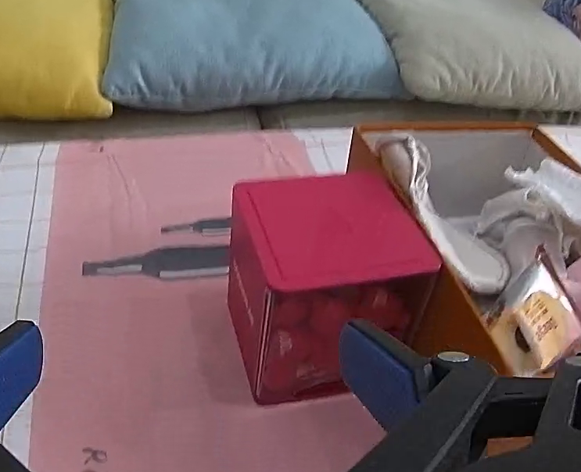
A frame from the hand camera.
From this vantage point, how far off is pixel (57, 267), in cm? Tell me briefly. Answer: Roughly 51.4 centimeters.
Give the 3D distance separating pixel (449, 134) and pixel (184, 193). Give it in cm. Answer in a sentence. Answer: My estimate is 28.8 centimeters.
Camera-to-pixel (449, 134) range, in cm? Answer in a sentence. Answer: It's roughly 56.5 centimeters from the lens.
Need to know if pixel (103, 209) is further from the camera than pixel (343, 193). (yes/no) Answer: Yes
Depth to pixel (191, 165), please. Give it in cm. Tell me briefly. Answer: 67.4 centimeters, roughly.
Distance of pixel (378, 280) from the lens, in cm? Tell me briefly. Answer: About 37.0 centimeters from the camera.
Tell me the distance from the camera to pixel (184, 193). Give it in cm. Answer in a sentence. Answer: The depth is 63.0 centimeters.
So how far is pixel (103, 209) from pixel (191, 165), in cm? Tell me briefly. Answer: 12.7 centimeters or so.
